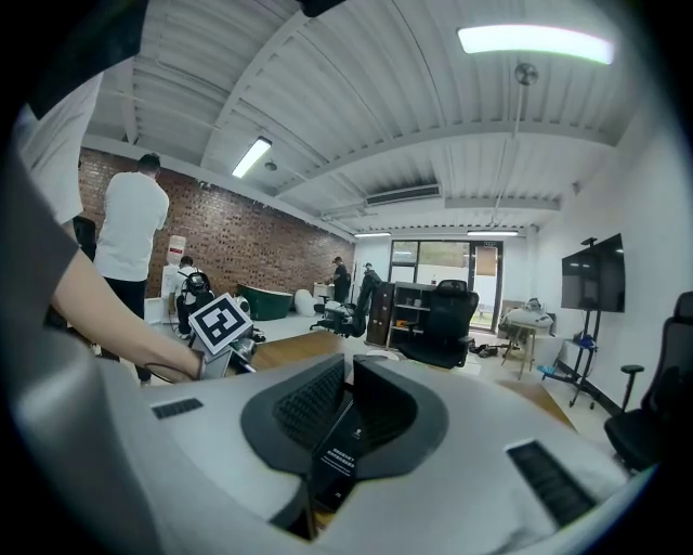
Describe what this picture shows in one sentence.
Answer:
A fisheye view from a gripper shows a dark, printed object between its black jaws in a large room with a brick wall, office chairs, a screen on a stand and several people.
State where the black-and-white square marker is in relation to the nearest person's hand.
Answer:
The marker is right next to the person's hand, at the end of their outstretched arm.
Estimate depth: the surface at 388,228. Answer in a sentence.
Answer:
Measured from the camera, the surface at 388,228 is 16.6 feet away.
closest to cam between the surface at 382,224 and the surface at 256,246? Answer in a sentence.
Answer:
In the depth comparison of the surface at 382,224 and the surface at 256,246, the closer one is the surface at 256,246.
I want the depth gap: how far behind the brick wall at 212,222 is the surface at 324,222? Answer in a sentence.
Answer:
The distance from the camera to the surface at 324,222 exceeds that to the brick wall at 212,222 by 7.2 feet.
